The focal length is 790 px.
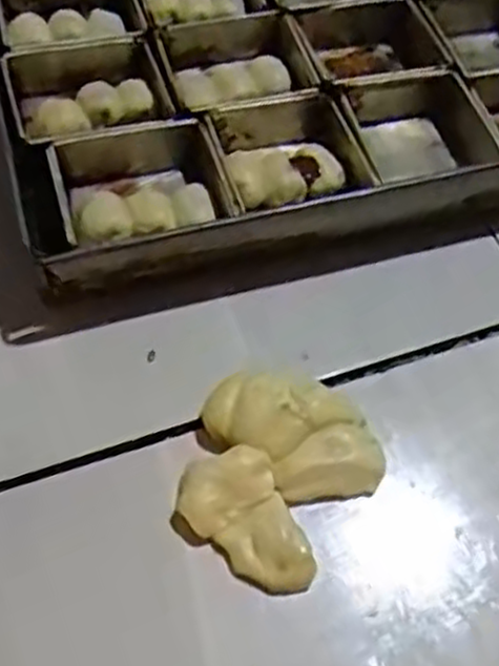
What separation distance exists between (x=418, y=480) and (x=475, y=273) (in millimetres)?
151

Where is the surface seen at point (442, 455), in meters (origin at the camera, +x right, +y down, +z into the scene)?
(0.126, 0.079, 0.518)

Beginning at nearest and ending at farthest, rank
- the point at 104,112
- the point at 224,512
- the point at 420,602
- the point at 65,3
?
the point at 224,512 < the point at 420,602 < the point at 104,112 < the point at 65,3

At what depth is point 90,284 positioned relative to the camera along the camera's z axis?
0.51m

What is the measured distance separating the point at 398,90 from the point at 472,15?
15.8 centimetres

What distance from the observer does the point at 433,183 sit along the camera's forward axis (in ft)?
1.72

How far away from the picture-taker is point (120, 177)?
0.57 meters

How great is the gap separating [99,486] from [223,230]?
0.561 ft

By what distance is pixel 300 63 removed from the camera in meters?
0.63

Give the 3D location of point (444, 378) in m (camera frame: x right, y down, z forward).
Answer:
(0.128, 0.030, 0.516)

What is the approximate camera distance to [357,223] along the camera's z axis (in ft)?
1.75

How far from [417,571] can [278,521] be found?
0.13 meters

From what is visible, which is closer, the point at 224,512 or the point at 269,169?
the point at 224,512

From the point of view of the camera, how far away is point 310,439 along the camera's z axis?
457 mm

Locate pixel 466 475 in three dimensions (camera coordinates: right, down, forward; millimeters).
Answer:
(142, 92, 517)

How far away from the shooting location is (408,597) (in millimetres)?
516

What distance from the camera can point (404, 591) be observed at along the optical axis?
0.52 meters

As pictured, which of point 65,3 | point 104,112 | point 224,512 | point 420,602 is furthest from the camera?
point 65,3

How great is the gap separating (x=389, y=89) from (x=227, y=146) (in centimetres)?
13.3

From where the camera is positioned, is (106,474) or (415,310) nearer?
(106,474)

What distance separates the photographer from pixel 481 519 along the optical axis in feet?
1.69

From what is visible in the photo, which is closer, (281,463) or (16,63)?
(281,463)

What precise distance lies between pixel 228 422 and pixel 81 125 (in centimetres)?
25.5
